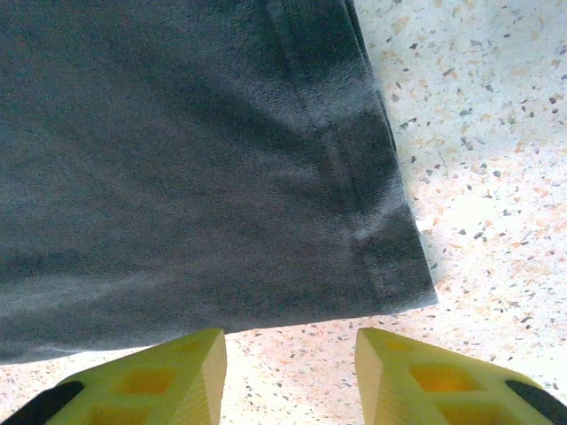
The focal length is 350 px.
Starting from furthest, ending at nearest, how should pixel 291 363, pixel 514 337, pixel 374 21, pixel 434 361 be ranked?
pixel 291 363 → pixel 514 337 → pixel 374 21 → pixel 434 361

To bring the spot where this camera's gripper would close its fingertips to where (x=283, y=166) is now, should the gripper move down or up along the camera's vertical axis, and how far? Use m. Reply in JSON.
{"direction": "up", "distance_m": 0.053}

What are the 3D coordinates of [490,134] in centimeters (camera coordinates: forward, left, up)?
(11.2, -6.7, 2.7)

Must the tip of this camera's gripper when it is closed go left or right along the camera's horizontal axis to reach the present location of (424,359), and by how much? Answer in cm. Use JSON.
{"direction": "right", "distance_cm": 2.7}

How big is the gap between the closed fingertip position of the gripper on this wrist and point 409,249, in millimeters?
65

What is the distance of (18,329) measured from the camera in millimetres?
193

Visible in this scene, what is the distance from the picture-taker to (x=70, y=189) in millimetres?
146

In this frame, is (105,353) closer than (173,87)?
No

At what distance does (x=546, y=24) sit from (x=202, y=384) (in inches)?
5.08

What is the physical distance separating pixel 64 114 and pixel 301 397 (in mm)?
173

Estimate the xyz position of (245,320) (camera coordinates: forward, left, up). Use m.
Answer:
(0.163, 0.018, -0.049)

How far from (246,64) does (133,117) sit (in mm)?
47

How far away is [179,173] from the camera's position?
0.439 ft

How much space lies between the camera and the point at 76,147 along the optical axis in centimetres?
13.6

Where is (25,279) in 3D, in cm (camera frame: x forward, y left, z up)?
(17.2, 13.0, -3.2)

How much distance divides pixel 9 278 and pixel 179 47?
0.147 meters

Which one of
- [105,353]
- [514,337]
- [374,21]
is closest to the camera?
[374,21]

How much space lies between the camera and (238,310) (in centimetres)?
16.0

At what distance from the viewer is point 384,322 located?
0.502 feet

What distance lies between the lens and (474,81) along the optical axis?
0.347 ft

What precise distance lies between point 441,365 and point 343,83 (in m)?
0.085

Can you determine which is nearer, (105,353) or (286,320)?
(286,320)

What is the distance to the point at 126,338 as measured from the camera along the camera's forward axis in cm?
18.1

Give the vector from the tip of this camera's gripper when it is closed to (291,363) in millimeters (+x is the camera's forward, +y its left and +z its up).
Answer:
(81, -2, -40)

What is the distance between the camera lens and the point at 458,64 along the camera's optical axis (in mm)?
104

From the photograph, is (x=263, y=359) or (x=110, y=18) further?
(x=263, y=359)

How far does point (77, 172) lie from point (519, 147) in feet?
0.539
